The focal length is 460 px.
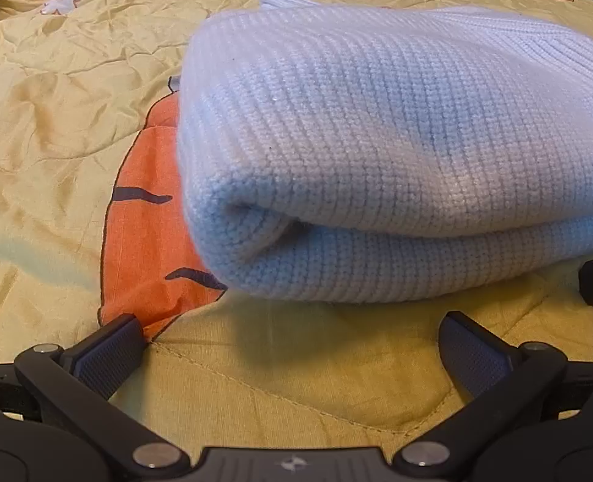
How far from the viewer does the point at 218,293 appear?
0.162m

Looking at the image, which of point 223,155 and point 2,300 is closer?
point 223,155

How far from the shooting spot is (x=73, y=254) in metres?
0.173

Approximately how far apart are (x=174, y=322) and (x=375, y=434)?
0.077m

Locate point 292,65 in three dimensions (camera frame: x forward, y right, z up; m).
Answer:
(0.138, -0.001, 0.056)

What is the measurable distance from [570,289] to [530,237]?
0.109ft

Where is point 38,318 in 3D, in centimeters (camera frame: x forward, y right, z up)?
(15.0, -9.5, -3.0)

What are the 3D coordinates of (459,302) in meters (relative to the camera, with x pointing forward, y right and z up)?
(0.158, 0.059, -0.023)

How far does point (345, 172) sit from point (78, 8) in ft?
1.638

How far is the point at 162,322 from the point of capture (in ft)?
0.503

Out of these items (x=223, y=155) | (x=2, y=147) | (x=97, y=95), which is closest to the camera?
(x=223, y=155)

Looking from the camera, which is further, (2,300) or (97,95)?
(97,95)

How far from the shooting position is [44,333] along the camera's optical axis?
0.477 feet

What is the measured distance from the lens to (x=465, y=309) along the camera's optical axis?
0.156 m

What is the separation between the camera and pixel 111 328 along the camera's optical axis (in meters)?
0.124

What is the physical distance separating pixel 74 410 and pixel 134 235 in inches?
4.72

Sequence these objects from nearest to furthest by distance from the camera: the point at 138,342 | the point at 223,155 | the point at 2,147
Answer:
the point at 223,155
the point at 138,342
the point at 2,147

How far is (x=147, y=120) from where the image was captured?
0.256m

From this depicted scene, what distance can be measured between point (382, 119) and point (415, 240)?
4.1 cm

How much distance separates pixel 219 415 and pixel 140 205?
0.107m

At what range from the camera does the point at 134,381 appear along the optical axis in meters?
0.137

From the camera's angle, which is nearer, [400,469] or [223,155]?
[400,469]

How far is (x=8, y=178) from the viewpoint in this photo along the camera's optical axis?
0.207 meters
